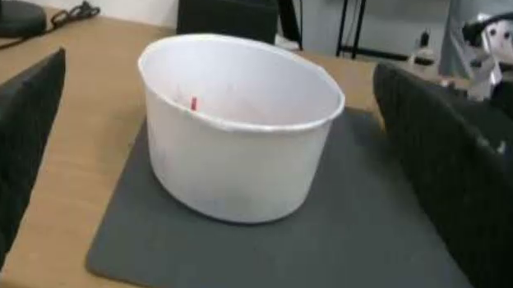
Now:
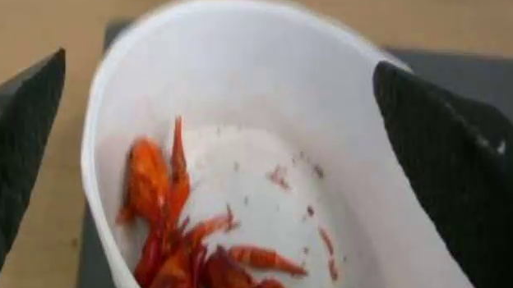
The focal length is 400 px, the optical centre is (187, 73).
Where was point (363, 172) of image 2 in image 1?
[302, 131]
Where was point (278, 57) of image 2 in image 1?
[256, 72]
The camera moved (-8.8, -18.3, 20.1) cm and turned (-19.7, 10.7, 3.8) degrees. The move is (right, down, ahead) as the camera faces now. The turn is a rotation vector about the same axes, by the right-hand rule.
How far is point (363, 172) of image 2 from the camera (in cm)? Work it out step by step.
Same point in image 1: (302, 131)
Lens distortion: small, but non-square pixels can throw off triangulation
Depth ≈ 30.3 cm
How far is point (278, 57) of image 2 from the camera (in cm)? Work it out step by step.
Same point in image 1: (256, 72)
Lens distortion: small
Corrected for the turn = (256, 72) rotated by (19.7, -10.7, -3.8) degrees = (177, -73)
Parallax in y = -73 - 57 = -130 px
Pixels from centre = -73 - 73 = -146 px
Depth = (focal length × move down - pixels from centre × move ahead) / parallax = (400 × (-18.3) - (-146) × 20.1) / (-130) = (-7320 - (-2934.6)) / (-130) = -4385.4 / (-130) = 33.7 cm
